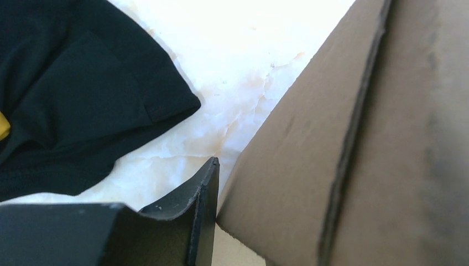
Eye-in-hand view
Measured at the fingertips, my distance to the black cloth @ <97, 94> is 13.8 cm.
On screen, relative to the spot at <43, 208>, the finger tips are higher.
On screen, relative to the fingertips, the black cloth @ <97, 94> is higher.
